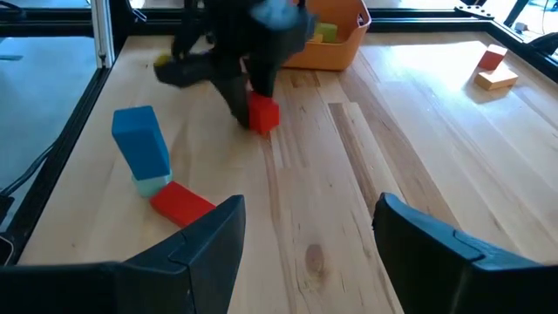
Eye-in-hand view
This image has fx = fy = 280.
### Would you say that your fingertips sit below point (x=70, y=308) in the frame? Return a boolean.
False.

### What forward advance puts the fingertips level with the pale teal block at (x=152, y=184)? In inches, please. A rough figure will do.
6 in more.

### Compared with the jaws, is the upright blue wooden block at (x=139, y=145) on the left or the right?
left

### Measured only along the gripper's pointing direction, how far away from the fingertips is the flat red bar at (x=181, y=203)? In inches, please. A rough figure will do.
I'd say 5 in.

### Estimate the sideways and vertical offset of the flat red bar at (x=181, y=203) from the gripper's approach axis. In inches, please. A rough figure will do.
The gripper should go 4 in to the left and 3 in down.

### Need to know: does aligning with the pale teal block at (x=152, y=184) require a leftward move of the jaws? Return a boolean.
True

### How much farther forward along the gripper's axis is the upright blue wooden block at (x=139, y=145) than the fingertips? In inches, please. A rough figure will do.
I'd say 5 in.

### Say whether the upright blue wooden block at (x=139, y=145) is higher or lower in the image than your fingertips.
The upright blue wooden block at (x=139, y=145) is higher in the image.

